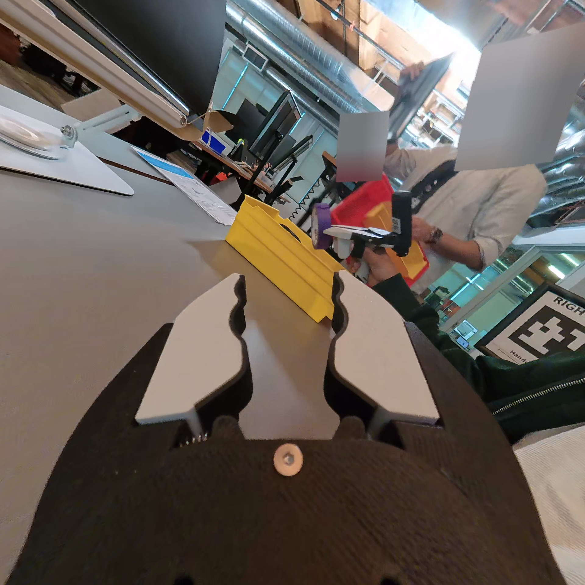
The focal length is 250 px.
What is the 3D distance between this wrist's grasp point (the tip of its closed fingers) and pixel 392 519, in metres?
0.11

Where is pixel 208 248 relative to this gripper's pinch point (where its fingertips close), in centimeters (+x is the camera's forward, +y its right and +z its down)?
(28.2, -14.4, -6.7)

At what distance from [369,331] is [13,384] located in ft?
0.58

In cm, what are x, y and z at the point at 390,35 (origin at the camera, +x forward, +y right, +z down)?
(353.5, 140.6, -369.7)

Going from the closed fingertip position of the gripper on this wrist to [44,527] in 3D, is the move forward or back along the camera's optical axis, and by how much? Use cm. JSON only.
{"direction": "back", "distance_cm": 10.0}

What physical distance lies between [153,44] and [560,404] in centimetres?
64.2

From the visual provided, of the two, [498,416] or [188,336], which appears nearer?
[188,336]

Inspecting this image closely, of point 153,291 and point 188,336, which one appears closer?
point 188,336

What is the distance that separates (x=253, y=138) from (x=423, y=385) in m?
1.38

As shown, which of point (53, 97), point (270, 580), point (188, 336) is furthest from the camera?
point (53, 97)

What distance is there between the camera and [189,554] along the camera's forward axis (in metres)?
0.04

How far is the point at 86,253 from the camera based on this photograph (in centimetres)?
22.8

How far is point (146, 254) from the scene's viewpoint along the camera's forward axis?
0.959 feet

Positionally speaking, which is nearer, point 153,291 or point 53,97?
point 153,291

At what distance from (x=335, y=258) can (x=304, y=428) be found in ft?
1.74

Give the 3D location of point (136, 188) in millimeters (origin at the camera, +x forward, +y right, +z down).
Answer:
(424, -269, -180)

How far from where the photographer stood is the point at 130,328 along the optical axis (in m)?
0.20

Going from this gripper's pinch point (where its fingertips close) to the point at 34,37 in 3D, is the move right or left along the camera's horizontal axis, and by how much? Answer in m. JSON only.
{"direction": "left", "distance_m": 0.212}

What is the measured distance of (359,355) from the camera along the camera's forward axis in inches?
3.08

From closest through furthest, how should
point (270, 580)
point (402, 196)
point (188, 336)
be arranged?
1. point (270, 580)
2. point (188, 336)
3. point (402, 196)

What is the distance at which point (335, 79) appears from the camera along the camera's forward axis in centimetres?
433.5

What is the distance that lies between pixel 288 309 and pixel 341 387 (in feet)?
1.27

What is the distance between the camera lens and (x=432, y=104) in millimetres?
3835

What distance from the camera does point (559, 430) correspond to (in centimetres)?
29.2

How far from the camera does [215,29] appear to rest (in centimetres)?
34.9

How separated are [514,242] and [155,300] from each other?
5.12m

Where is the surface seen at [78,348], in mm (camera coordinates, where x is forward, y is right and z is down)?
(159, -139, 36)
